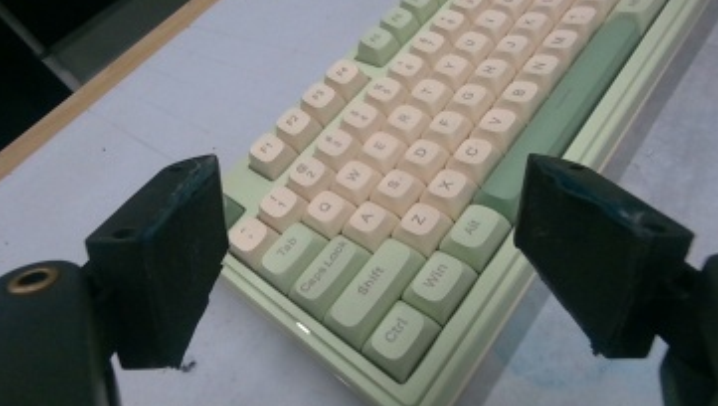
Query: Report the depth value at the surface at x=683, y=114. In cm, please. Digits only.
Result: 19.3
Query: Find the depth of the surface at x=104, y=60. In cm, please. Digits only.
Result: 147.0
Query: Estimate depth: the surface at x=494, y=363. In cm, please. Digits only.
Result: 15.5
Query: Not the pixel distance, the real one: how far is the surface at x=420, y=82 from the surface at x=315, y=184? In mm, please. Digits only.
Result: 72
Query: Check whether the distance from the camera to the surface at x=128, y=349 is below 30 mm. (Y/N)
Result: N.
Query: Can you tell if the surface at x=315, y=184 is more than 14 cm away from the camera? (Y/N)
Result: Y.
